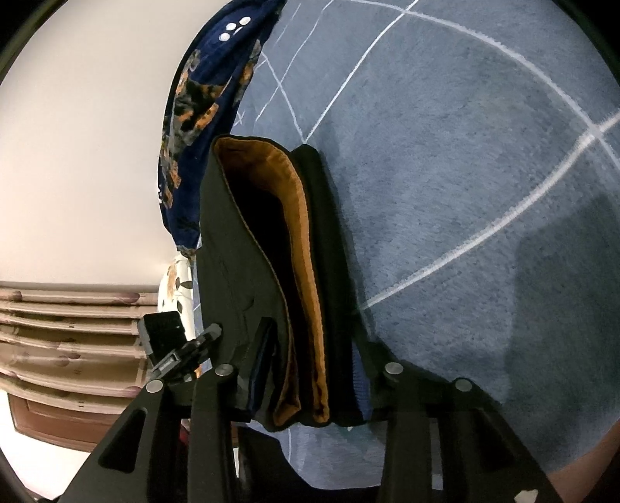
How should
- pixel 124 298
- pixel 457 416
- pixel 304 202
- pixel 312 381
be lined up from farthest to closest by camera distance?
pixel 124 298 → pixel 304 202 → pixel 312 381 → pixel 457 416

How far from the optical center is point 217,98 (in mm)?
339

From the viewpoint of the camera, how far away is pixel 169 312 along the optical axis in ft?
1.152

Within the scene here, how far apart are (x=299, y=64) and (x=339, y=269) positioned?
204 mm

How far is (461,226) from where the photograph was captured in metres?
0.071

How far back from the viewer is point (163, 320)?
0.329 m

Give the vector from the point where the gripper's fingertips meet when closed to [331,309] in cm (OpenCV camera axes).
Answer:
(0.9, -1.6, -2.4)

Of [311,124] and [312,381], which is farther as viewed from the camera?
[311,124]

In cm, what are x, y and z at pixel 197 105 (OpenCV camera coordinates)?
(-21.0, -29.9, 34.3)

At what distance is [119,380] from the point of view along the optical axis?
837mm

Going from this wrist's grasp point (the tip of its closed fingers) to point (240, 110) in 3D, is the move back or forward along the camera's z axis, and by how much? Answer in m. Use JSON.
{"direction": "forward", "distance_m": 0.218}

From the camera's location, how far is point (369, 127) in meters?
0.107

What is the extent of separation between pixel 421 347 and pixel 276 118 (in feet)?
0.764

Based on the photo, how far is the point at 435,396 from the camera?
63 millimetres

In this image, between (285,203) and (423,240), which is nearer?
(423,240)

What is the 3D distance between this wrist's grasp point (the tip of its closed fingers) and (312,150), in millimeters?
112

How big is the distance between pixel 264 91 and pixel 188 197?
353 mm

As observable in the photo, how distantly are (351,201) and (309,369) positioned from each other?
3.39 inches

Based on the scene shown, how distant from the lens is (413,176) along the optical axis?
0.288 feet

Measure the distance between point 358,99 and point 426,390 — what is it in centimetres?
14.6

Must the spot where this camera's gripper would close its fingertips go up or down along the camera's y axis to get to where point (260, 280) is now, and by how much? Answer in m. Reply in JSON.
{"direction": "up", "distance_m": 0.028}

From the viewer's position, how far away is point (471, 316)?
67mm

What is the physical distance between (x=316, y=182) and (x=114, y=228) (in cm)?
100.8

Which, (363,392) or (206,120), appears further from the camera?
(206,120)

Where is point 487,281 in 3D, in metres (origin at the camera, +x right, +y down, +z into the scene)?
(0.059, 0.006, 0.062)

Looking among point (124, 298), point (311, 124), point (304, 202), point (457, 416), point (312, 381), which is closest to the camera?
point (457, 416)

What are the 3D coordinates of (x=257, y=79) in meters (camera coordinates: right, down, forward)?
(-0.081, -0.288, 0.285)
